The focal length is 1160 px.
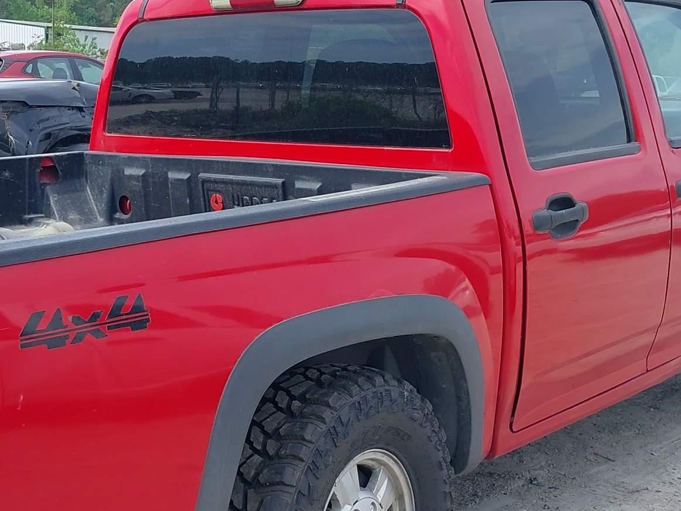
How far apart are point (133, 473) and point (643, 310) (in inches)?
89.7

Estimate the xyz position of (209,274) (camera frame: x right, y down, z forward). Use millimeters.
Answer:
(-293, 43, 2575)

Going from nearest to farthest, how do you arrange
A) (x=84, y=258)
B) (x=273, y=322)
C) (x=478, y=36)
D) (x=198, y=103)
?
(x=84, y=258) < (x=273, y=322) < (x=478, y=36) < (x=198, y=103)

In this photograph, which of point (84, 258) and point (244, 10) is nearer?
point (84, 258)

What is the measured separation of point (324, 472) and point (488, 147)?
1161 mm

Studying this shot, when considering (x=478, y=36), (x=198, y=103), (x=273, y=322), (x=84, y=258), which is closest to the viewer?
(x=84, y=258)

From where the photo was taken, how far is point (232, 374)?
104 inches

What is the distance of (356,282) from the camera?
297 centimetres

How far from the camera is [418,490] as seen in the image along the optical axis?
325 cm

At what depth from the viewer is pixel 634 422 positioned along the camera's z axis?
5614 millimetres

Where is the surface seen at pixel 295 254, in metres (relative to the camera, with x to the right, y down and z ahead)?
(-0.11, 0.00, 2.80)

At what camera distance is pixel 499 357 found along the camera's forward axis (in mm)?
3500

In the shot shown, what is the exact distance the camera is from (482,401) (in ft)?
11.3

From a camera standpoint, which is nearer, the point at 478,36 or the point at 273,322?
the point at 273,322

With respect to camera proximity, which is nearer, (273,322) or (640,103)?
(273,322)

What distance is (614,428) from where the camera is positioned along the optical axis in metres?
5.51

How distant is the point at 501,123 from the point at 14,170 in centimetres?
194

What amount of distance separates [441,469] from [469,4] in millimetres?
1402

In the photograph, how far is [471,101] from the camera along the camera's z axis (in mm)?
3517

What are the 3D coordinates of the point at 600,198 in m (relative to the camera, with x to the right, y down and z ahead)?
(0.83, -0.18, 3.85)

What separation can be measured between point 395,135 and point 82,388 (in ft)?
5.52

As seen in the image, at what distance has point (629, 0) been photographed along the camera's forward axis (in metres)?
4.40

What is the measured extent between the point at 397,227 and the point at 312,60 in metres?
1.03
